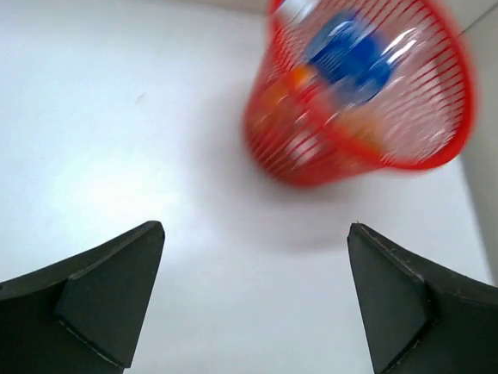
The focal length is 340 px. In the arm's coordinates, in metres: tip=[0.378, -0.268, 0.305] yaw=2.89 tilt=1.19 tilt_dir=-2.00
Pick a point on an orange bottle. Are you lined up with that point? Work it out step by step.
Orange bottle: at (285, 85)
Going straight down, the gripper lands at: (168, 264)
Gap right in the picture ≈ 0.077 m
Gap up in the picture ≈ 0.163 m
Picture right, in the arm's axes = (cos(yaw), sin(yaw)) = (cos(2.89), sin(2.89)) = (-0.969, 0.249)
Picture up, in the arm's axes = (-sin(yaw), cos(yaw)) = (-0.249, -0.969)
Move = gap right · picture right + gap up · picture up = 0.077 · (-0.969, 0.249) + 0.163 · (-0.249, -0.969) = (-0.115, -0.139) m
Goal = tip + move = (0.378, -0.268) + (-0.115, -0.139) = (0.263, -0.407) m
Distance to move = √((-0.115)² + (-0.139)²) = 0.180 m
Lined up (within 0.02 m)? 0.180 ≥ 0.02, so no
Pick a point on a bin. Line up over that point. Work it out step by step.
Bin: at (436, 146)
Going straight down, the gripper lands at: (168, 264)
Gap right in the picture ≈ 0.266 m
Gap up in the picture ≈ 0.130 m
Picture right, in the arm's axes = (cos(yaw), sin(yaw)) = (cos(2.89), sin(2.89)) = (-0.969, 0.249)
Picture up, in the arm's axes = (-sin(yaw), cos(yaw)) = (-0.249, -0.969)
Move = gap right · picture right + gap up · picture up = 0.266 · (-0.969, 0.249) + 0.130 · (-0.249, -0.969) = (-0.290, -0.060) m
Goal = tip + move = (0.378, -0.268) + (-0.290, -0.060) = (0.088, -0.328) m
Distance to move = √((-0.290)² + (-0.060)²) = 0.296 m
Already lined up (within 0.02 m)? 0.296 ≥ 0.02, so no
